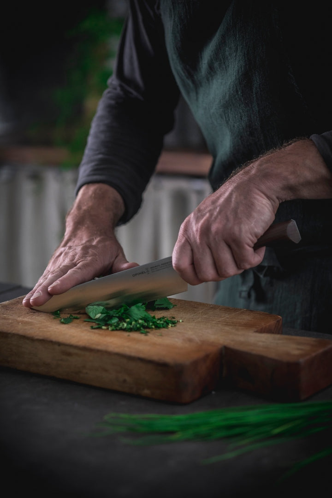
**The point at <233, 2>: more than 40 centimeters from the lens or not? Reply YES or NO.**
YES

**how much deeper in the frame is the point at <156, 94> than the point at <301, 145>
Reply in plain English.**
The point at <156, 94> sits deeper in the scene than the point at <301, 145>, by 30.8 centimeters.

**Estimate the true distance between the chef's knife @ <146, 279> and the point at <233, 2>. Reply in plain English.**
As the crow flies, the chef's knife @ <146, 279> to the point at <233, 2> is 35.0 centimeters.

**How far does the camera sit from the chef's knife? Reply in plain English.**
The chef's knife appears at a camera distance of 95.9 centimeters.

